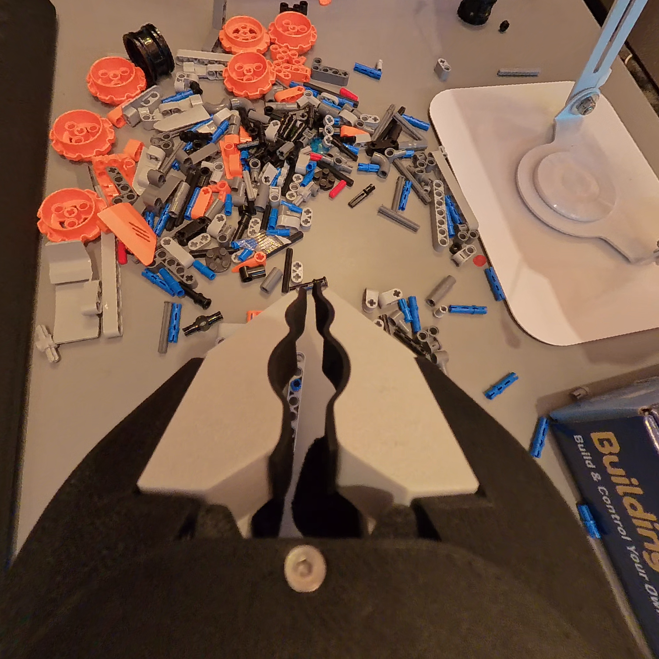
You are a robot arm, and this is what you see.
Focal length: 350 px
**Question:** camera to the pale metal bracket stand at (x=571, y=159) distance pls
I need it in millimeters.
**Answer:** 279 millimeters, roughly.

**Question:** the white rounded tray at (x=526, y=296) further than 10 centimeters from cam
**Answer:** yes

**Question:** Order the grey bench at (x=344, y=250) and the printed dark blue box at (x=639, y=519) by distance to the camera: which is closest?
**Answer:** the printed dark blue box

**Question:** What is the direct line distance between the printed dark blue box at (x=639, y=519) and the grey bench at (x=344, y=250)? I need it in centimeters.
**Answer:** About 20.5 centimeters, straight-line.

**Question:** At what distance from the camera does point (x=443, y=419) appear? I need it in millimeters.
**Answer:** Around 79 millimeters.

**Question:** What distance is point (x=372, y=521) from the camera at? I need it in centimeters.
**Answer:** Maybe 7.5 centimeters.

